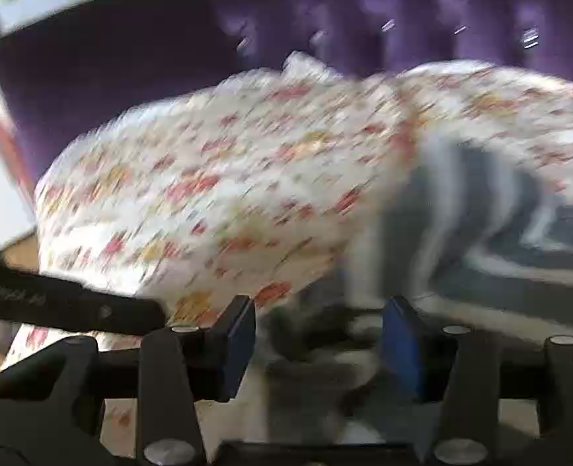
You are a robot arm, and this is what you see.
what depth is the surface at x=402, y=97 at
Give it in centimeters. The camera is 47.1 centimeters from the surface at x=402, y=97.
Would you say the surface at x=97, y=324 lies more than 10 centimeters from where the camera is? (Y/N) Y
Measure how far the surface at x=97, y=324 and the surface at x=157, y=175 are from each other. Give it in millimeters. My estimate is 318 millimeters.
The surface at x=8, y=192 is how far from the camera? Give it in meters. Maybe 1.062 meters.
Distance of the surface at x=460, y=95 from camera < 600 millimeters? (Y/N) Y
